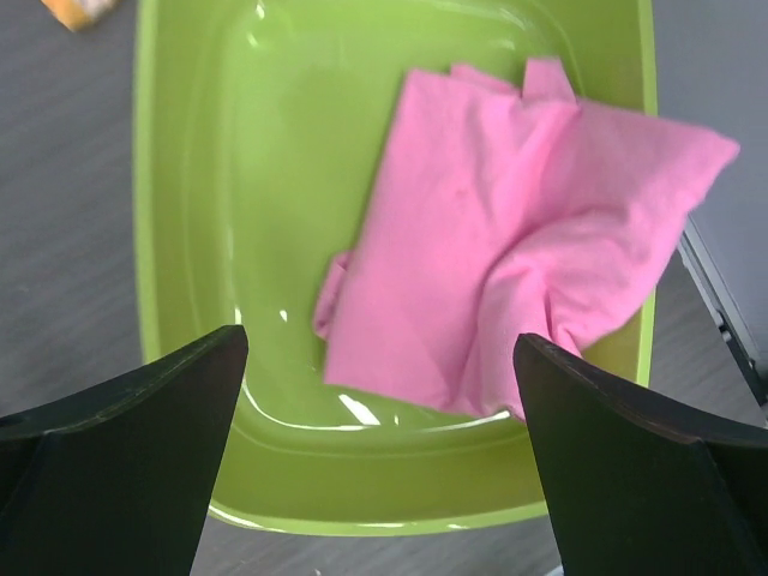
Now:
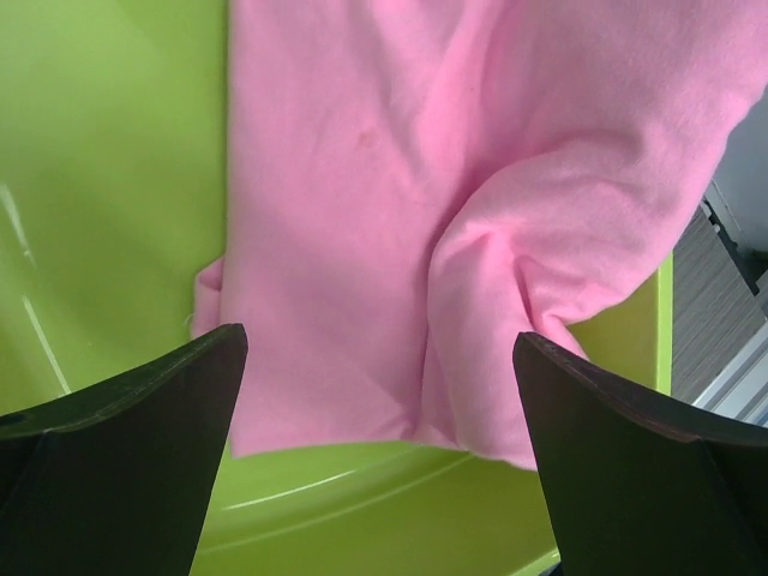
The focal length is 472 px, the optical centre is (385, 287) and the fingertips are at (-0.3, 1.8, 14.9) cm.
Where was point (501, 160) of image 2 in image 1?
[546, 220]
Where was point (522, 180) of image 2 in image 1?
[555, 232]
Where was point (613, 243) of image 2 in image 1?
[610, 280]
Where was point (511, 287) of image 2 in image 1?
[539, 304]
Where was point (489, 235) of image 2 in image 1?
[529, 269]
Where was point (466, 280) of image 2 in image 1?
[507, 293]
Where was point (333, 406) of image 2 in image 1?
[398, 368]
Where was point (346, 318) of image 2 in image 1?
[422, 307]
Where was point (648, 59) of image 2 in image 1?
[636, 166]
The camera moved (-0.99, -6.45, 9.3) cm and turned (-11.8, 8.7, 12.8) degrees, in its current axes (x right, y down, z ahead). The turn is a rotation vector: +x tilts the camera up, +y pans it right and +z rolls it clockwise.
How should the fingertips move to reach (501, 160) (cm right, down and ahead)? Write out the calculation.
Same point in image 1: (546, 220)
Lens distortion: small
Without the rotation = (546, 220) rotated by (11.8, -8.7, -12.8) degrees = (447, 94)
Parallax in y = 94 - 160 = -66 px
Pixels from centre = 94 - 287 = -193 px
Depth = (focal length * move down - pixels from centre * move ahead) / parallax = (472 * (-6.45) - (-193) * 9.3) / (-66) = (-3044.4 - (-1794.9)) / (-66) = -1249.5 / (-66) = 18.9 cm
Right of the camera = (x - centre x) * depth / focal length = (501 - 385) * 18.9 / 472 = 4.6 cm
Down from the camera = (y - centre y) * depth / focal length = (160 - 287) * 18.9 / 472 = -5.1 cm
From the fingertips = (right, down, depth) - fingertips = (4.6, -5.1, 18.9) - (-0.3, 1.8, 14.9) = (4.9, -6.9, 4.0) cm
Between the fingers? no
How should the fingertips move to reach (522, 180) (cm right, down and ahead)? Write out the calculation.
Same point in image 1: (555, 232)
Lens distortion: small
Without the rotation = (555, 232) rotated by (11.8, -8.7, -12.8) degrees = (458, 105)
Parallax in y = 105 - 180 = -75 px
Pixels from centre = 105 - 287 = -182 px
Depth = (focal length * move down - pixels from centre * move ahead) / parallax = (472 * (-6.45) - (-182) * 9.3) / (-75) = (-3044.4 - (-1692.6)) / (-75) = -1351.8 / (-75) = 18.0 cm
Right of the camera = (x - centre x) * depth / focal length = (522 - 385) * 18.0 / 472 = 5.2 cm
Down from the camera = (y - centre y) * depth / focal length = (180 - 287) * 18.0 / 472 = -4.1 cm
From the fingertips = (right, down, depth) - fingertips = (5.2, -4.1, 18.0) - (-0.3, 1.8, 14.9) = (5.5, -5.9, 3.1) cm
Between the fingers? no
